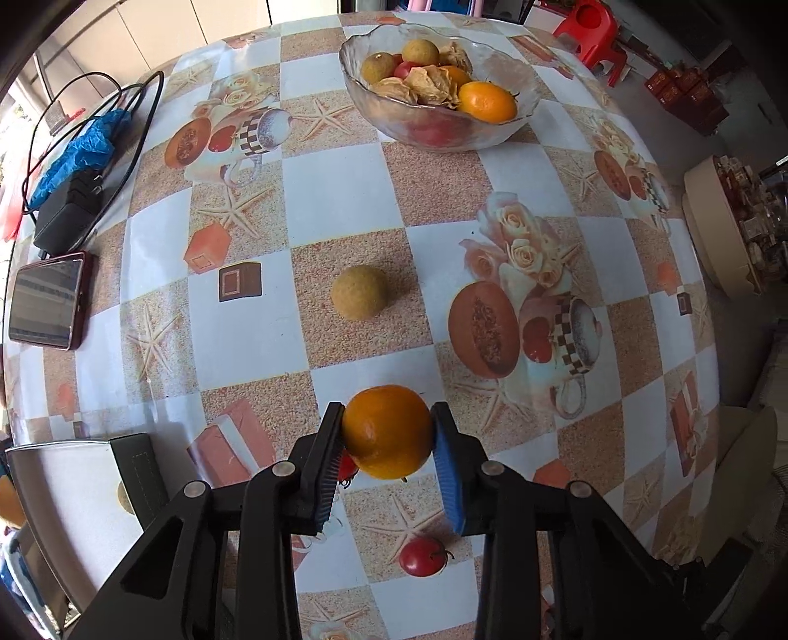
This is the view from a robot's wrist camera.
Operator: Grasp planning: width of the round tan fruit? Reply in plain English.
Robot: Looks like 26 millimetres.
Operator: At what distance from the camera does the red tomato appear? Reply in plain English.
Robot: Close to 116 millimetres.
Operator: Where along the depth axis is the round tan fruit, counting from the camera? Reply in plain English.
Robot: 126 millimetres.
